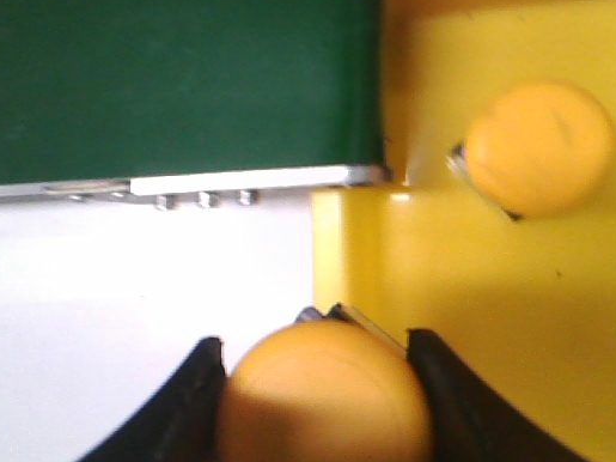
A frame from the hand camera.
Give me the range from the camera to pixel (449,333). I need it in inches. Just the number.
9.3
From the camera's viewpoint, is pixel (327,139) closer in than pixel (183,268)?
Yes
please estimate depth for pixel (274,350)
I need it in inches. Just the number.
3.7
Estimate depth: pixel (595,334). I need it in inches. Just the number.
9.0
